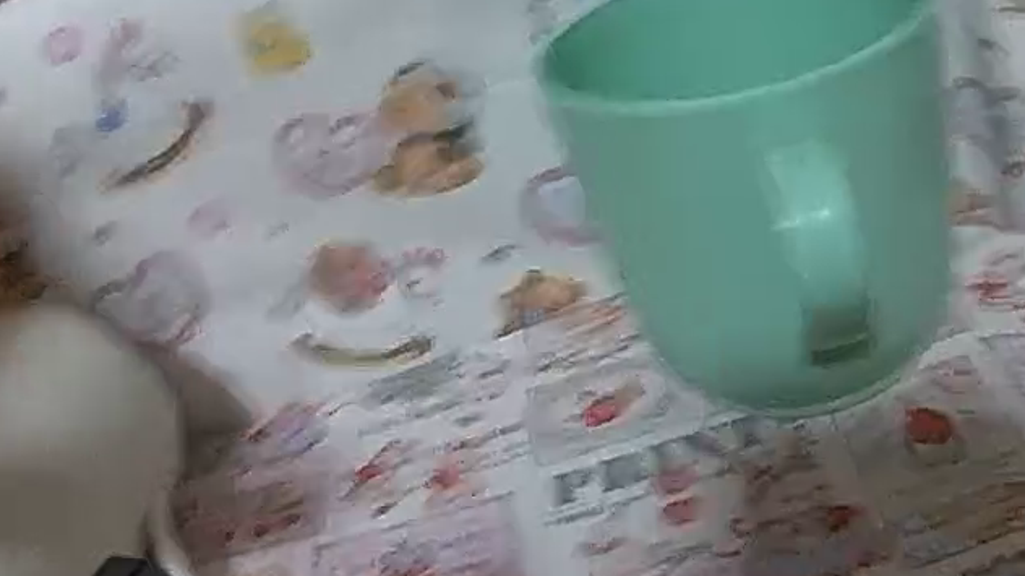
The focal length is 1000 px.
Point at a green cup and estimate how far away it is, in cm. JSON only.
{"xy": [754, 116], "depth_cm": 17.6}
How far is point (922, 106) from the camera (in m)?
0.19
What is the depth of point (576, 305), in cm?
29.6
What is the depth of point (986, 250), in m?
0.26
